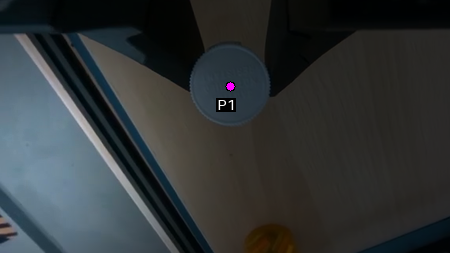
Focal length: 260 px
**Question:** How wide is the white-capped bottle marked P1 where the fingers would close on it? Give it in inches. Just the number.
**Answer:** 1.0

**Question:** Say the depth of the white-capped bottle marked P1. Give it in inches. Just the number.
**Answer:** 3.2

